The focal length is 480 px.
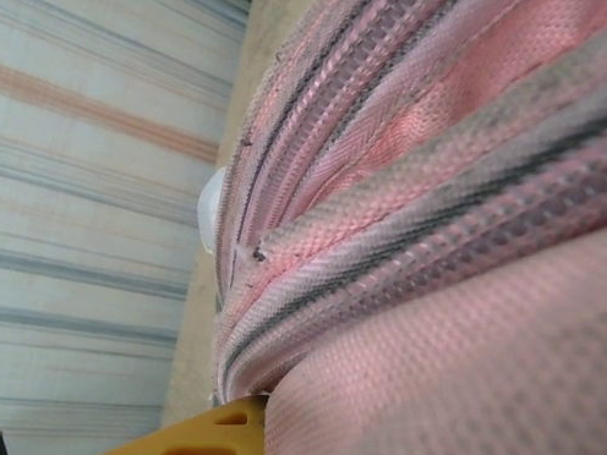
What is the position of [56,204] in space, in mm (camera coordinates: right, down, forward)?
(-334, -31, 634)

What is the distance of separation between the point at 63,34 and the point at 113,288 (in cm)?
35.3

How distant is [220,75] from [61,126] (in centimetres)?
25.8

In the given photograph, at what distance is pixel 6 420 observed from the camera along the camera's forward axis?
0.60 meters

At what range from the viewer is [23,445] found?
611 mm

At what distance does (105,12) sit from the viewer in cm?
66.7

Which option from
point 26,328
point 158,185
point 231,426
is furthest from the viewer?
point 158,185

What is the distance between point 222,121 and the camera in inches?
30.33

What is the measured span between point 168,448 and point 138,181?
675 mm

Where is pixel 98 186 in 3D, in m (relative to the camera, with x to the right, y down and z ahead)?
(-0.289, -0.058, 0.665)

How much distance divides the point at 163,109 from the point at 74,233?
0.735ft

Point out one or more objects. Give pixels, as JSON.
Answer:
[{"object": "pink weave", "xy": [464, 317]}]

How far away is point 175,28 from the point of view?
2.381 ft

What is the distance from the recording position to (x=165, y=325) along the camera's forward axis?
2.362 feet

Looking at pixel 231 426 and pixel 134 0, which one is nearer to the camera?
pixel 231 426

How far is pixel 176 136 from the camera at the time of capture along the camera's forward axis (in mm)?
730

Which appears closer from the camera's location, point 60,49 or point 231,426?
point 231,426

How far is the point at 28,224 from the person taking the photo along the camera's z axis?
61.4 cm
